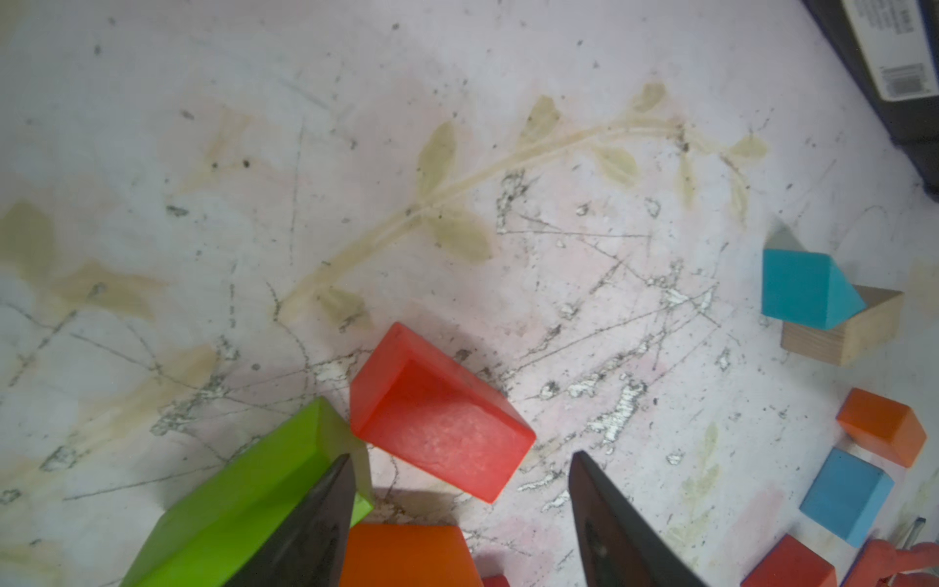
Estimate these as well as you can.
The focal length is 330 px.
In the wrist view, how should the gripper be shifted to sit in line with the red block seen at (437,427)?
Left by 0.8 centimeters and up by 0.2 centimeters

In the wrist view, how should the gripper be shifted to sit in line with the green block seen at (245,504)?
Left by 5.9 centimeters and down by 0.2 centimeters

Along the gripper's pointing direction, how far is the fingertip plane from the red block seen at (437,427)?
Around 1.3 centimeters

the depth at the green block seen at (245,504)?
Around 8.9 centimeters

